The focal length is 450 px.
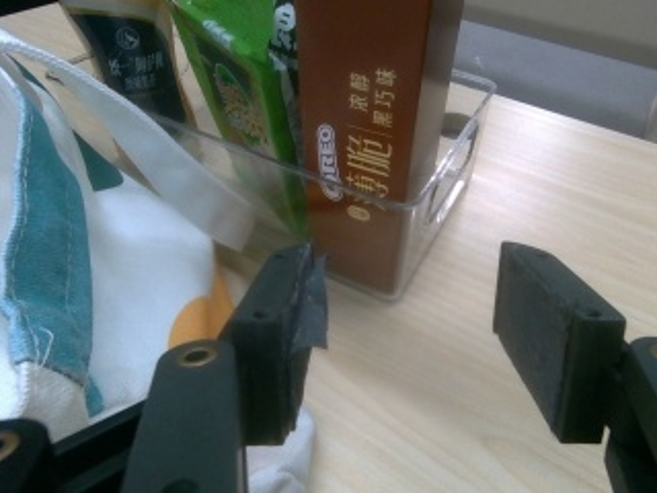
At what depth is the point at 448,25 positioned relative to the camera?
0.178 metres

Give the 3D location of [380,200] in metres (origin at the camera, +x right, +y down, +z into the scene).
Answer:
(0.025, -0.022, 0.210)

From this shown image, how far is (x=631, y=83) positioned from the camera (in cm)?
185.9

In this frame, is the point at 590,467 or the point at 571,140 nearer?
the point at 590,467

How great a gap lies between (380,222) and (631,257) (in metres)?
0.195

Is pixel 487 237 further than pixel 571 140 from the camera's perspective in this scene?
No

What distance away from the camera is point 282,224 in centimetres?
27.8

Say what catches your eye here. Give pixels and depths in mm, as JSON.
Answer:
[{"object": "worktop", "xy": [569, 194], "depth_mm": 338}]

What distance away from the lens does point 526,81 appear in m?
1.857

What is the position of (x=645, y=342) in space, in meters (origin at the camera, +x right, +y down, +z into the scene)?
(0.049, 0.015, 0.065)

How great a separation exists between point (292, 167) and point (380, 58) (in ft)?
0.243

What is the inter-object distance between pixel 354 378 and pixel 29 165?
0.168 metres

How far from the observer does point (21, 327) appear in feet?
0.329

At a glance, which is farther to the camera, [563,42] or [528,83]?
[528,83]

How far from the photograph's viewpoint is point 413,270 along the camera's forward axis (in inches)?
10.90

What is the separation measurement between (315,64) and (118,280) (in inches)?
4.67

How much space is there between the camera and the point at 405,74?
16.7 cm

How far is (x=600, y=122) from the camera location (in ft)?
5.360
